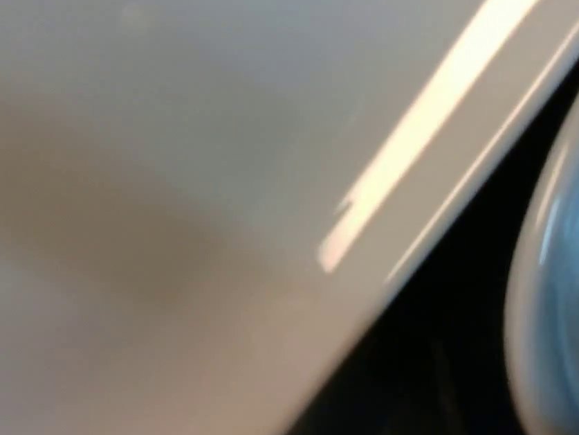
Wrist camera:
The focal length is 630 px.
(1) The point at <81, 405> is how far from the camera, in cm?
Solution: The point at <81, 405> is at a depth of 11.4 cm.
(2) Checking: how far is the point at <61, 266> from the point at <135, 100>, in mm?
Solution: A string stretched from the point at <61, 266> to the point at <135, 100> would measure 30 mm.
